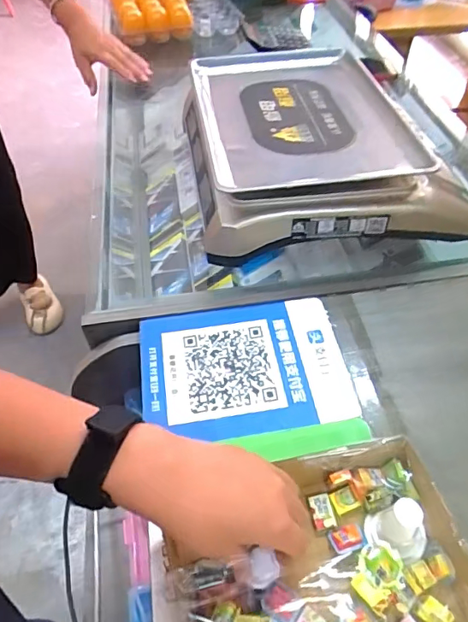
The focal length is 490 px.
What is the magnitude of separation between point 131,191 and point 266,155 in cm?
63.3

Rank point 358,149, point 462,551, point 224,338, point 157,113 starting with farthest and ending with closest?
point 157,113 → point 358,149 → point 224,338 → point 462,551

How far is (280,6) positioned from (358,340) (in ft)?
3.490

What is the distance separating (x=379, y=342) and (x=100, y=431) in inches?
12.45

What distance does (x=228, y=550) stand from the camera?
32.2 cm

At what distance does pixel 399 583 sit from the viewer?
34.0 cm

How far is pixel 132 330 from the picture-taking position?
1.776 ft

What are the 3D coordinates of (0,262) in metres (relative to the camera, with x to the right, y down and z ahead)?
(-0.722, -0.150, 1.536)

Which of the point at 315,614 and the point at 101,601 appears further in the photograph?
the point at 101,601

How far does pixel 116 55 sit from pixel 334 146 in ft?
1.689

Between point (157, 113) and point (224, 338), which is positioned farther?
point (157, 113)

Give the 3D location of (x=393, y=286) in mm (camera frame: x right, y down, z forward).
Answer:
(183, -28, 561)

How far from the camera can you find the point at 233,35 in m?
1.044

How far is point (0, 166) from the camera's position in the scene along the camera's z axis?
1.279 metres

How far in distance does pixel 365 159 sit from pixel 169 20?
0.676 meters

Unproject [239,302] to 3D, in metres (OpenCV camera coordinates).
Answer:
(0.006, -0.009, 0.547)

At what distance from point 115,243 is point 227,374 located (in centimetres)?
62.7

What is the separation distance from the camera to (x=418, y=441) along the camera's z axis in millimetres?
444

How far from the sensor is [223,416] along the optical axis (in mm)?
461

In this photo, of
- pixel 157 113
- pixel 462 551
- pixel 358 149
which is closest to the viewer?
pixel 462 551

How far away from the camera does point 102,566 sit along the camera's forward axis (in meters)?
0.567

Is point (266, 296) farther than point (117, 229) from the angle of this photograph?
No

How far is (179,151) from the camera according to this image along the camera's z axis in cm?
114.0
